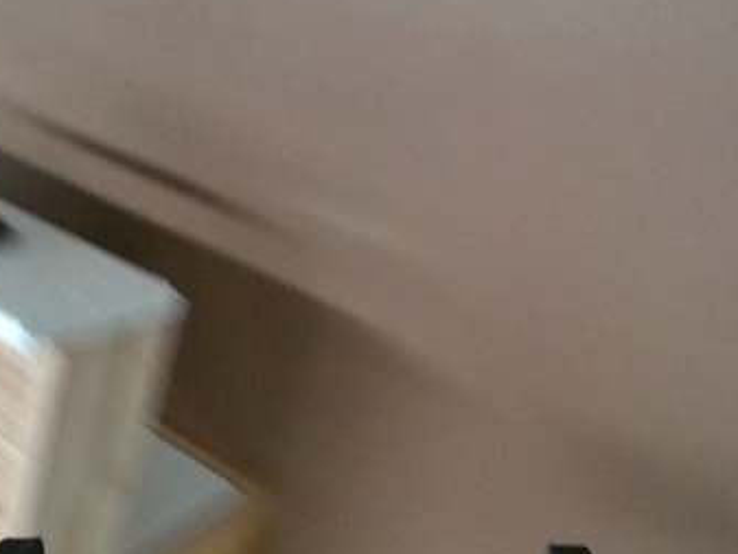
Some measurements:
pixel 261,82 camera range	423 millimeters
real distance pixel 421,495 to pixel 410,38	223 millimeters
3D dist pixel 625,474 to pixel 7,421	276 millimeters
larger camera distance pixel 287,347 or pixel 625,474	pixel 287,347
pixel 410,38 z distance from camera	385 millimeters
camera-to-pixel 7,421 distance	378 millimeters
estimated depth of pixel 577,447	386 millimeters
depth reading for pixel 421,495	427 millimeters
